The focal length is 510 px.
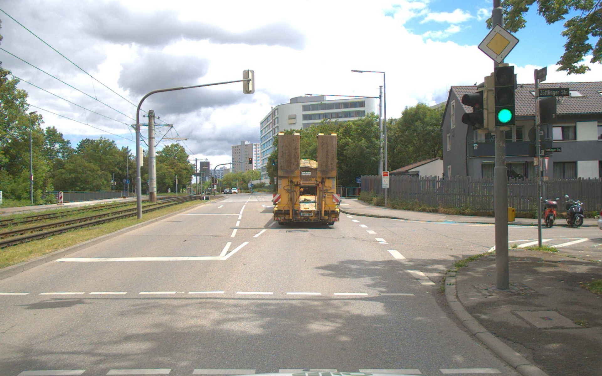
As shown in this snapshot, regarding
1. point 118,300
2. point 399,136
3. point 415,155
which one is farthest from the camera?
point 415,155

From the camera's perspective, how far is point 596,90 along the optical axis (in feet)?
129

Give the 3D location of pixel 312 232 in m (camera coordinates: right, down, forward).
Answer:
(0.22, 1.55, 17.15)

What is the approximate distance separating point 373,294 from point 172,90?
57.3 feet

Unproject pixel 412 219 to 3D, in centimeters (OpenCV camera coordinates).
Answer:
(541, 168, 2571)

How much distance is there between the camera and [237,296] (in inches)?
280

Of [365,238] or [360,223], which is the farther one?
[360,223]

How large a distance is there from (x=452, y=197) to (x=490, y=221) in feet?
12.9

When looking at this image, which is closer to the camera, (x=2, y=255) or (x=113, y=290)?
(x=113, y=290)

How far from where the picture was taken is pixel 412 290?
25.2 ft

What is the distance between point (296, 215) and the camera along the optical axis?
19.1m

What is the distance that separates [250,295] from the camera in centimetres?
714

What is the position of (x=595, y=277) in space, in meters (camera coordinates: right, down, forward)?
(4.62, 1.41, 8.08)

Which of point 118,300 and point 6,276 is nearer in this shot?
point 118,300

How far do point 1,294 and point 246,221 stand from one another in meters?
15.5

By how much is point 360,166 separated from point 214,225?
118ft

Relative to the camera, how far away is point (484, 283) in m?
7.73

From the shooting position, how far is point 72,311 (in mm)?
6092

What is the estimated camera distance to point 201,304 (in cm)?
667

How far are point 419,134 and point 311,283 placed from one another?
4761 cm

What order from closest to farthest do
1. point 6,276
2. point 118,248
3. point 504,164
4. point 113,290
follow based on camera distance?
point 113,290
point 6,276
point 118,248
point 504,164

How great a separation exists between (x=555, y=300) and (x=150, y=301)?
5307mm

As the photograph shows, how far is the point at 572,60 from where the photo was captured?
35.5 feet
